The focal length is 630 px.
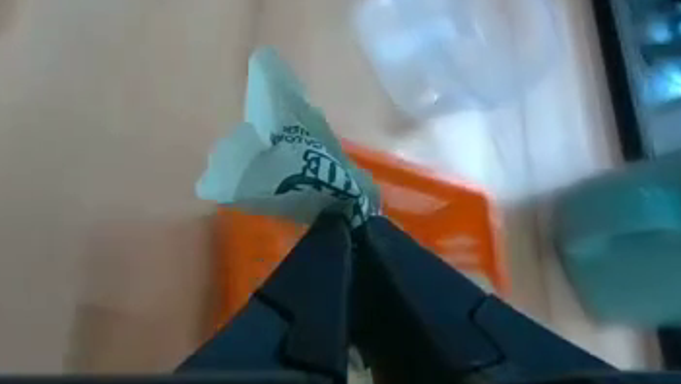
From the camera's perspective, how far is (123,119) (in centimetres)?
22.4

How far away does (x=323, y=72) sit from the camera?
0.997 feet

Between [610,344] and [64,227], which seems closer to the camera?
[64,227]

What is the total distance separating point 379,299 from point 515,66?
37.7 centimetres

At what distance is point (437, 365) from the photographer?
67 mm

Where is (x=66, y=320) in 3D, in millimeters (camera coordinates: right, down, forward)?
(-84, 40, 193)

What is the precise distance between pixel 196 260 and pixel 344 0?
17.0 cm

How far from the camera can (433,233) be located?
0.906ft

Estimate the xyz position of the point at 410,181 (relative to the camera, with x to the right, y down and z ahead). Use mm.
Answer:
(26, -4, 243)

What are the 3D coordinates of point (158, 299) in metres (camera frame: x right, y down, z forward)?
(-0.062, 0.036, 0.216)

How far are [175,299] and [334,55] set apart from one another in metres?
0.151

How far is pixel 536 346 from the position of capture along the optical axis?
0.216 feet

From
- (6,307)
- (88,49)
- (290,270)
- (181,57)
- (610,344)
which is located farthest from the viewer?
(610,344)

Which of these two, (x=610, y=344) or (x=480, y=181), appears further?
(x=610, y=344)

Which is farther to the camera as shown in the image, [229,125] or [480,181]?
[480,181]

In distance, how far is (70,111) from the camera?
212 millimetres

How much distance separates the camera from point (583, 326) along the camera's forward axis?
397mm

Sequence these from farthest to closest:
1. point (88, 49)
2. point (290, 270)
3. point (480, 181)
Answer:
point (480, 181) > point (88, 49) > point (290, 270)

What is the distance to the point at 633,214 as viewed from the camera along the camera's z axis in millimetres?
337

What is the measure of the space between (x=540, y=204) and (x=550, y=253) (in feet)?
0.101

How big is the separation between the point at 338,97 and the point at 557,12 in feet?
0.962

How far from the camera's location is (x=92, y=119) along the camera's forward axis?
216 mm
